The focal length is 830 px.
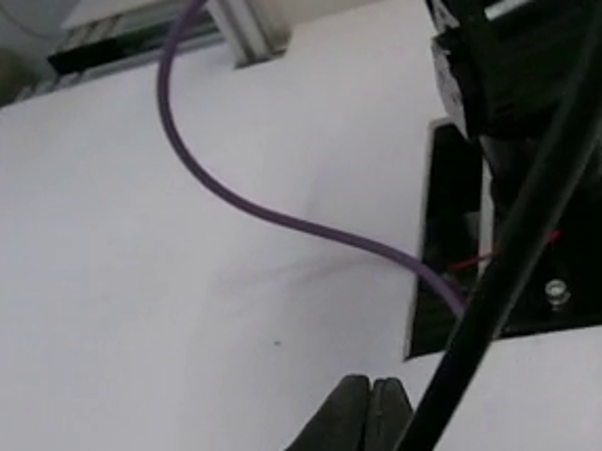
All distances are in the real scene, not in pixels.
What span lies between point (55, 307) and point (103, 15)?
1.712ft

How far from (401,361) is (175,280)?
186mm

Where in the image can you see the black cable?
(552, 152)

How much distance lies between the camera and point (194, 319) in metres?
0.498

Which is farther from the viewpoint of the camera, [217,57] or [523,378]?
[217,57]

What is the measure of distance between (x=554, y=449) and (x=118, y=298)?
31.5cm

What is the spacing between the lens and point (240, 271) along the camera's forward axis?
515 millimetres

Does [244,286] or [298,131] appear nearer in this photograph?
[244,286]

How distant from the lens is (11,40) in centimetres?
244.1

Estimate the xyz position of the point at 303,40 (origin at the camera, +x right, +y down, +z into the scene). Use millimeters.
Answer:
(4, -156, 723)

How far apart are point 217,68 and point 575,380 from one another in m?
0.491

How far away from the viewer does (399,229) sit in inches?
18.99

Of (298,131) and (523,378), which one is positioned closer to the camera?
(523,378)

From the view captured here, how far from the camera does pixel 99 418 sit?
467 millimetres

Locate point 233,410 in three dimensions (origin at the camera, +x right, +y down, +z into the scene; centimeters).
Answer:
(-3.4, 9.6, 42.9)

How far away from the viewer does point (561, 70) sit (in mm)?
350

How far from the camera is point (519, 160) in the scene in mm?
406

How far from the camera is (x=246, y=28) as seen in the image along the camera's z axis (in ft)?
2.354
